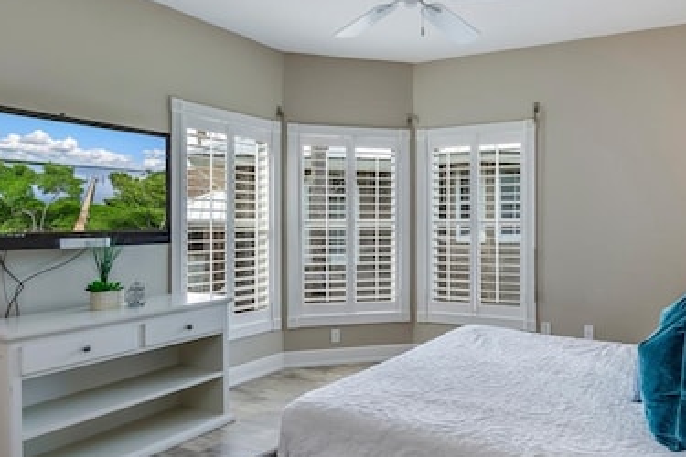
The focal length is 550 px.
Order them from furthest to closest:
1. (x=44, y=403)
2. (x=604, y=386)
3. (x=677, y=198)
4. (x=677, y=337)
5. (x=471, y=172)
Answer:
(x=471, y=172) → (x=677, y=198) → (x=44, y=403) → (x=604, y=386) → (x=677, y=337)

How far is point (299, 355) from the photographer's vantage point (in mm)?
5191

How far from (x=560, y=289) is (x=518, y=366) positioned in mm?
2031

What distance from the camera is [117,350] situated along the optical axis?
325cm

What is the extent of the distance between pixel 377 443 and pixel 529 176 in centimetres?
323

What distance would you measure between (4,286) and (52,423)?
840 mm

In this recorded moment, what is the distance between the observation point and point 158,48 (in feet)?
13.6

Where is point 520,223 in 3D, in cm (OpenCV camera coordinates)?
(159, -4, 469)

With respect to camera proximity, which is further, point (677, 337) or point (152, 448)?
point (152, 448)

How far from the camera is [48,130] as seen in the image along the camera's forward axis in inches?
131

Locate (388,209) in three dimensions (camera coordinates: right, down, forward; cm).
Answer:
(47, -19, 526)

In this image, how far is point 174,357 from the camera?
4127 millimetres

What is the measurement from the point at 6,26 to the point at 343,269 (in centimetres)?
307

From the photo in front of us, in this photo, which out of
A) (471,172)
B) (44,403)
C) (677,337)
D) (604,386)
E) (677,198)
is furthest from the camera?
(471,172)

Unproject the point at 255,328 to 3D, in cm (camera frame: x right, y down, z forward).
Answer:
(-72, 86, 486)

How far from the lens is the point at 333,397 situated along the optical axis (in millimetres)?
2337

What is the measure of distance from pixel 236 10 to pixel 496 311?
3.28m

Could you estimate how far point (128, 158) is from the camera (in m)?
3.74

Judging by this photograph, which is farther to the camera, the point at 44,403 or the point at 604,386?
the point at 44,403

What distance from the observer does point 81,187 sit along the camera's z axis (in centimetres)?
349

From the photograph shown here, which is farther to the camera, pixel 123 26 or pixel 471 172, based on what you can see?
pixel 471 172

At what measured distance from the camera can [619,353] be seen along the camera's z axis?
2.86 meters

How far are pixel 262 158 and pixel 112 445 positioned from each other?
8.19 ft
